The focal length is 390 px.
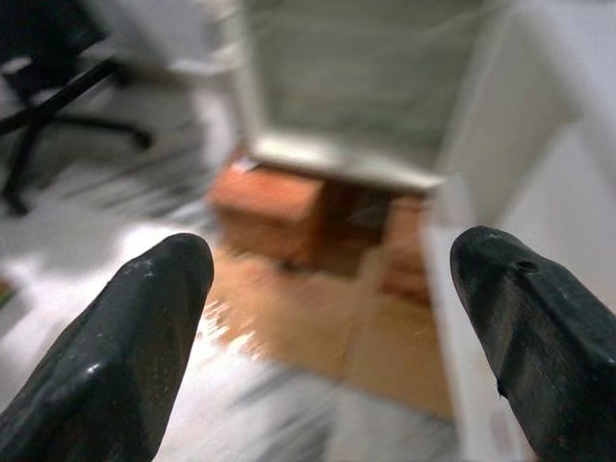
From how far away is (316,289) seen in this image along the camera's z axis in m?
0.866

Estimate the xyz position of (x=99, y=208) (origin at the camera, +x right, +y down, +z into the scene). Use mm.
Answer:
(-543, -61, 1003)

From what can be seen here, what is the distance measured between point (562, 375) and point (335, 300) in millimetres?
801

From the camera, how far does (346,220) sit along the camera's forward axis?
0.951 meters

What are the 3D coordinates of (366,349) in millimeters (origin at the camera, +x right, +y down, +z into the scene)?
(116, 243, 803)

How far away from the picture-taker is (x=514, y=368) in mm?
74

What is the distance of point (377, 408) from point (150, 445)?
769mm

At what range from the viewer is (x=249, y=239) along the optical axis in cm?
85.4

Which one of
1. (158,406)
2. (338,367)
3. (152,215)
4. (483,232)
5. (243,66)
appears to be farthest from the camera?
(152,215)

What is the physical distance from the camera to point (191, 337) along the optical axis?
88 millimetres

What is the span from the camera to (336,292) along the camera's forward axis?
2.825ft

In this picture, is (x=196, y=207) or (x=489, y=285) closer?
(x=489, y=285)

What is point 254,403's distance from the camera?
0.754m

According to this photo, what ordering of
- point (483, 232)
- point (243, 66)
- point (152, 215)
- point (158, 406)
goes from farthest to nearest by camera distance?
point (152, 215) → point (243, 66) → point (483, 232) → point (158, 406)

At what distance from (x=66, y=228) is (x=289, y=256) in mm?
576

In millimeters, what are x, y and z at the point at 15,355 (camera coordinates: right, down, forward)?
(-611, 257, 807)

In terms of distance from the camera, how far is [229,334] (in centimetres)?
82.1

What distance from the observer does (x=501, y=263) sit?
78 mm

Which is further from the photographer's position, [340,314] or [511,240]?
[340,314]

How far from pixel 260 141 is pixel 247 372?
0.466 metres

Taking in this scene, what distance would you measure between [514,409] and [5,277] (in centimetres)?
111.4

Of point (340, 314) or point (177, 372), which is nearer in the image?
point (177, 372)

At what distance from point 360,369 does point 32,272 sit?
781 mm
